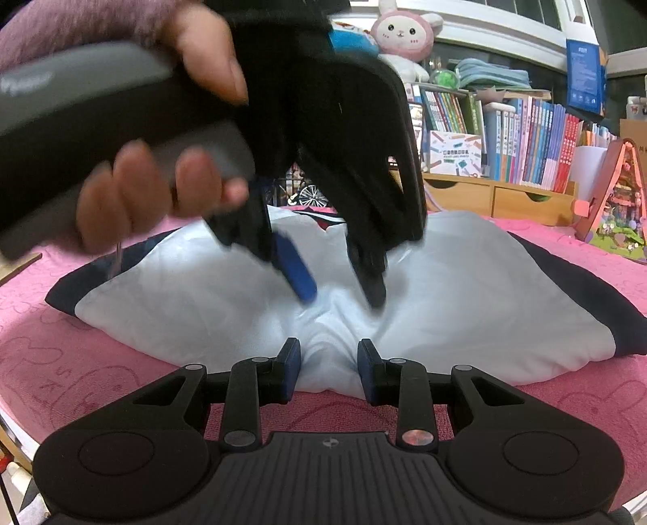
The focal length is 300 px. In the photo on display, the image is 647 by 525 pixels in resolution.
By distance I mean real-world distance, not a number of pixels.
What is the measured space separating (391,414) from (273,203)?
55.5 cm

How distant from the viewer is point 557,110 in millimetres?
497

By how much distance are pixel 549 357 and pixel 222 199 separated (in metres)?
0.185

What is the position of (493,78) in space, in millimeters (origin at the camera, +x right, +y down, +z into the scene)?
(384, -471, 530)

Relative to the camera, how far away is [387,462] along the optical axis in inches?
1.90

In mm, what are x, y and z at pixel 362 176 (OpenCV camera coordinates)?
(13, -41, 119)

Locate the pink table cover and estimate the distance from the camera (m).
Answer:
(81, 375), 0.131 m

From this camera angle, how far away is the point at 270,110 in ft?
0.300

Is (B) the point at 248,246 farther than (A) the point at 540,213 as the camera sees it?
No

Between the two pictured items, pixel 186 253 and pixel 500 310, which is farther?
pixel 186 253

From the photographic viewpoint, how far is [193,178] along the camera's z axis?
0.072 m

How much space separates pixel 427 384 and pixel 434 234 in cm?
21.4

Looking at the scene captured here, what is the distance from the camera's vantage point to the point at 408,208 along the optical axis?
0.124 metres

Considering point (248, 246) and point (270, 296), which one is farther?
point (270, 296)

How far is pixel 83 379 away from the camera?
12.9 centimetres

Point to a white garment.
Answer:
(464, 282)

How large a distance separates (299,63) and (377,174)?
5.3 centimetres

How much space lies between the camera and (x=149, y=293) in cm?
19.1

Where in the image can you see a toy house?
(614,198)

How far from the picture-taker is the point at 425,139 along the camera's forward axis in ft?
1.897
